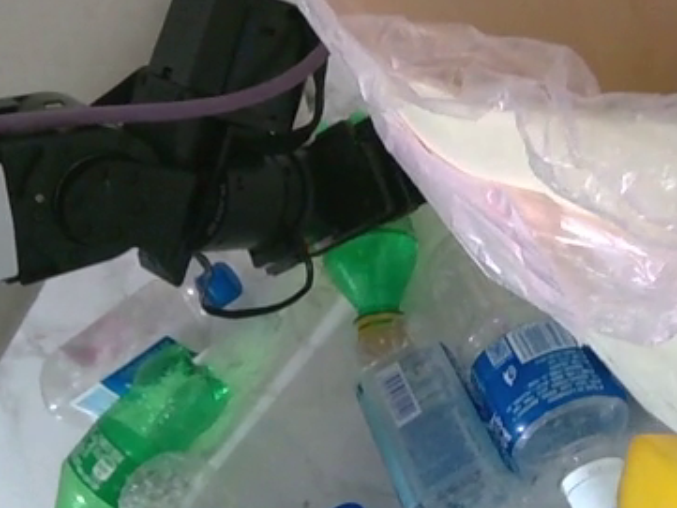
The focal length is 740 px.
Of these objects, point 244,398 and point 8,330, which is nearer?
point 244,398

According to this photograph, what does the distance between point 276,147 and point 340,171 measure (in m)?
0.057

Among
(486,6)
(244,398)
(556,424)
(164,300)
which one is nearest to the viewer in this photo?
(486,6)

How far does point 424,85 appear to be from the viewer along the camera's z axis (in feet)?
0.462

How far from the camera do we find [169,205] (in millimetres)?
303

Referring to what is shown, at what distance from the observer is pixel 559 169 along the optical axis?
0.130 m

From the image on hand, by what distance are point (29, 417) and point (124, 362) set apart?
0.466 feet

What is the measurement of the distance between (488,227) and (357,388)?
0.802 feet

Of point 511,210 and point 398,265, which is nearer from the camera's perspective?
point 511,210

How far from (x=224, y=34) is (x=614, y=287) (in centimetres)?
20.7

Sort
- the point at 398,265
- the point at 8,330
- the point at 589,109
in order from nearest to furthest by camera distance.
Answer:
the point at 589,109 → the point at 398,265 → the point at 8,330

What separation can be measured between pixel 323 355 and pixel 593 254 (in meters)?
0.354

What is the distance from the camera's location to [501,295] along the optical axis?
45.7cm

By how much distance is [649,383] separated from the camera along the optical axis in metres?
0.277

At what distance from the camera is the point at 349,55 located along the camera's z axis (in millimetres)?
161

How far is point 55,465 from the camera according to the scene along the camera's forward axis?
0.565m

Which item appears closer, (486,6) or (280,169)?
(486,6)

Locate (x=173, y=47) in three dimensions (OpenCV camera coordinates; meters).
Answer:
(-0.073, -0.092, 0.318)

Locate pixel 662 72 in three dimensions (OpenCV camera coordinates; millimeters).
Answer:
(167, -94, 382)

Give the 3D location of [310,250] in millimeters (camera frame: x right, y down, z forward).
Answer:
(-16, -3, 419)

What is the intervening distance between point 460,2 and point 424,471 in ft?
0.717

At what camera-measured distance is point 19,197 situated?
264 mm

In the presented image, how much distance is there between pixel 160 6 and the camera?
33.52 inches
